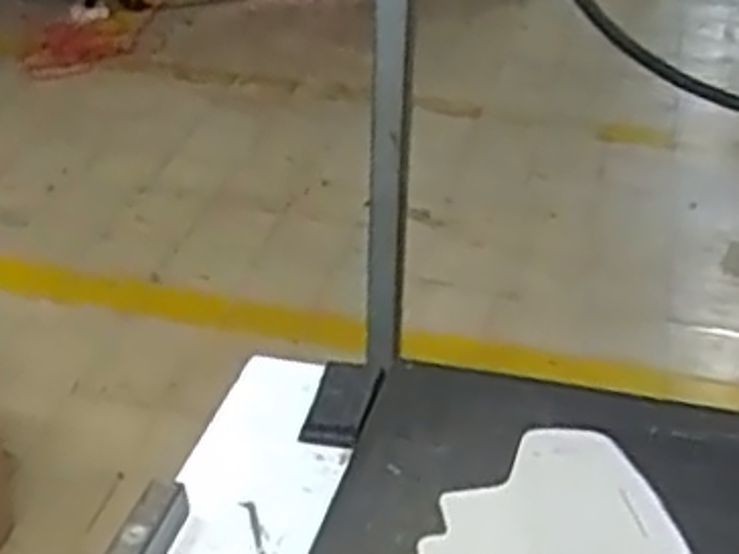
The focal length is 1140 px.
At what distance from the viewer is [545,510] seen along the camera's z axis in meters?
0.75

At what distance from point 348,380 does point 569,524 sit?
0.24 metres

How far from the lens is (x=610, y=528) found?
0.73 metres

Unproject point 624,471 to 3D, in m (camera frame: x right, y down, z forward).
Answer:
(0.175, 0.133, 0.782)

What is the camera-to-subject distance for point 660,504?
750 millimetres

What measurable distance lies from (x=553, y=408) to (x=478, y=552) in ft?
0.52

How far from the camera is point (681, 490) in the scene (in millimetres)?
777

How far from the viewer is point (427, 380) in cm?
88.1

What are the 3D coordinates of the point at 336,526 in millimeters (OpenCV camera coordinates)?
(-21, 161, 747)

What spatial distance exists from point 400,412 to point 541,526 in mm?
157

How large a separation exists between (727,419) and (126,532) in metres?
0.43

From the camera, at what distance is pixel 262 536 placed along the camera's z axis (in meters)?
0.78

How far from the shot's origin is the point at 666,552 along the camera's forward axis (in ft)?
2.32

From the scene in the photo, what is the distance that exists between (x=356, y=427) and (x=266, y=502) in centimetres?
9.1

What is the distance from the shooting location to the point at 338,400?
87.8 cm

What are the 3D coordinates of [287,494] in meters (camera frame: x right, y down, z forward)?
(-0.057, 0.153, 0.815)

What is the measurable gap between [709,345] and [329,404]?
1.95 m

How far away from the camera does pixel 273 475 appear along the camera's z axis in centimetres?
83.1
